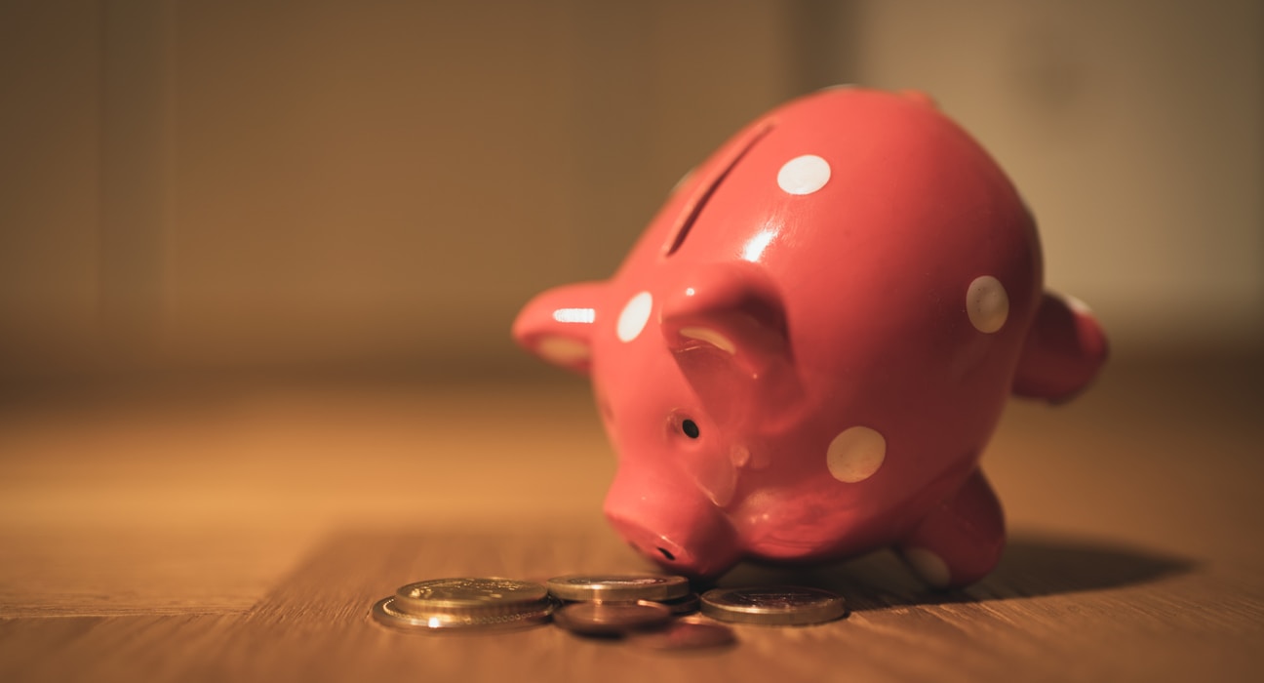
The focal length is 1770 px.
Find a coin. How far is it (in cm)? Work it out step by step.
Location: (456, 622)
Endpoints: (373, 618), (547, 620)
Apparent size = sqrt((547 - 373)^2 + (620 - 618)^2) = 174 px
Real size: about 2.5 cm
Distance from the camera = focal length * real size / apparent size = 1770 * 2.5 / 174 = 25.4 cm
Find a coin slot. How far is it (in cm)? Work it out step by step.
Location: (710, 190)
Endpoints: (664, 255), (767, 123)
Apparent size = sqrt((767 - 664)^2 + (255 - 123)^2) = 167 px
Real size: about 2.7 cm
Distance from the camera = focal length * real size / apparent size = 1770 * 2.7 / 167 = 28.6 cm
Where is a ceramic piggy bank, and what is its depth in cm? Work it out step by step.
Location: (822, 346)
Endpoints: (610, 494), (1024, 210)
Apparent size = sqrt((1024 - 610)^2 + (494 - 210)^2) = 502 px
Real size: about 7.8 cm
Distance from the camera = focal length * real size / apparent size = 1770 * 7.8 / 502 = 27.5 cm
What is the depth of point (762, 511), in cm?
27.6
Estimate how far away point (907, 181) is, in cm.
27.4
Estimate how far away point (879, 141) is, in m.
0.280
